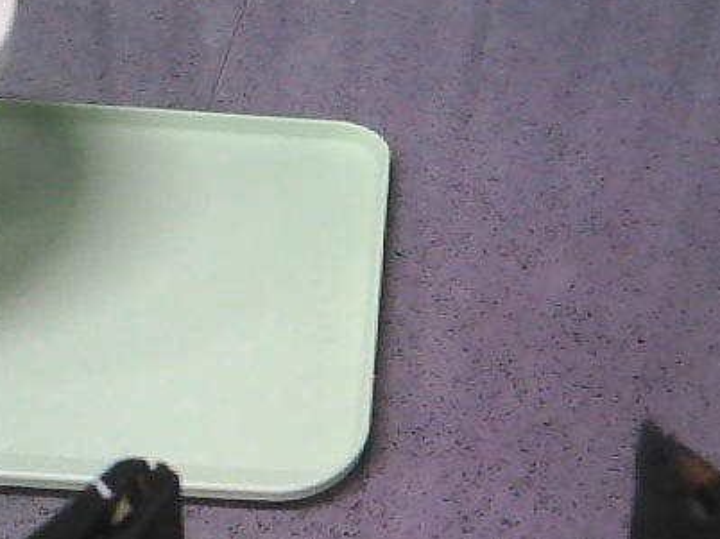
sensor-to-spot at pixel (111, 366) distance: 38 cm
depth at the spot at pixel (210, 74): 59 cm
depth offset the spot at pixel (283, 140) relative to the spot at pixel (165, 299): 11 cm
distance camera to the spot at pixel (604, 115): 56 cm
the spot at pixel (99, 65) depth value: 59 cm
